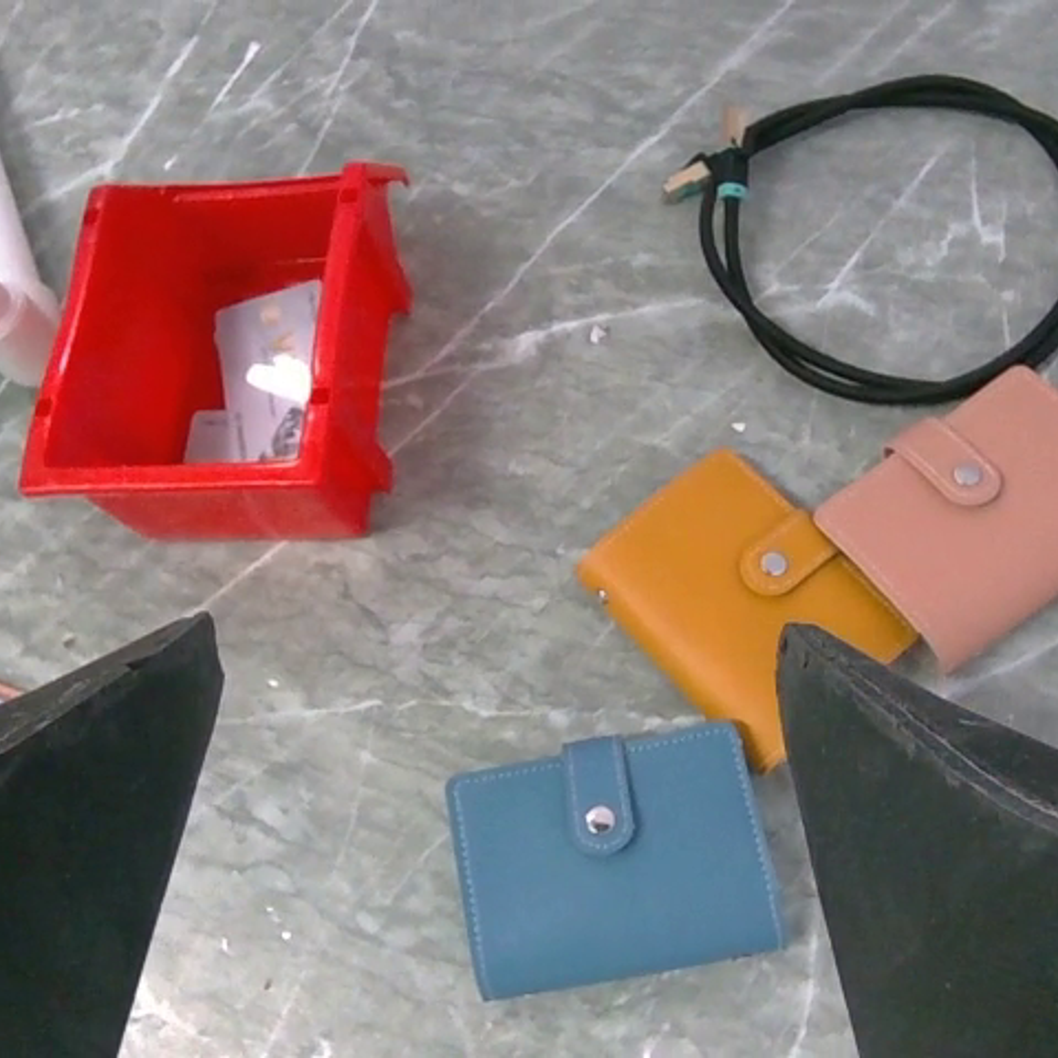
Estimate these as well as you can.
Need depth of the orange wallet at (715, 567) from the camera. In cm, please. 35.8
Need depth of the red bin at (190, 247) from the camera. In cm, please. 45.6
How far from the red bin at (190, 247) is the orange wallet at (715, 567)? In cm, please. 29.2
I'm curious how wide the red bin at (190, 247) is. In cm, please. 13.0
